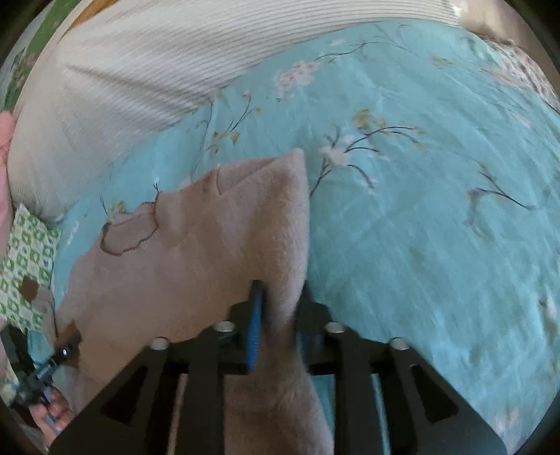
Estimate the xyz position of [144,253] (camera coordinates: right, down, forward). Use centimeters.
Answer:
(-16.1, 2.6, 22.2)

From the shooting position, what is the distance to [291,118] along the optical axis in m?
0.22

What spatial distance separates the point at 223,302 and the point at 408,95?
0.28 meters

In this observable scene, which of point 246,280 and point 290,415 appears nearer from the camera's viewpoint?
point 290,415

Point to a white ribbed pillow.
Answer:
(140, 70)

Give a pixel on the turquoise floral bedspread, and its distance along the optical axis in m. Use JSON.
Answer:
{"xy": [420, 228], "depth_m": 0.118}

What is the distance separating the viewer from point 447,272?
0.322 feet

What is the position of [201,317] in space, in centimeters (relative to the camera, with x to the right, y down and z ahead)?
(-5.8, 6.5, 14.6)

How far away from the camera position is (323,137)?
187mm

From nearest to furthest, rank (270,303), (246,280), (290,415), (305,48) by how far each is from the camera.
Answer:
(290,415) < (270,303) < (246,280) < (305,48)

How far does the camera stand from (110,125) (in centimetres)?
30.1

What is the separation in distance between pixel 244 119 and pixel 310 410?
11.71 inches

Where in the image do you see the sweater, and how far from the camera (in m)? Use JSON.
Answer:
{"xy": [245, 238], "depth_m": 0.150}

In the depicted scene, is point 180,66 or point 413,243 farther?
point 180,66

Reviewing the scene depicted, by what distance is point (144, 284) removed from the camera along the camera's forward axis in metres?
0.20

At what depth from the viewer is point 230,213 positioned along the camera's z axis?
0.16 meters

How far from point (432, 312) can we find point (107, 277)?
1.151 feet

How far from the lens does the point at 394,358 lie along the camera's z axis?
0.191 ft

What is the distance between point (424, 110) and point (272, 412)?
27.8cm

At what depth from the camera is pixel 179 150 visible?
0.29 meters
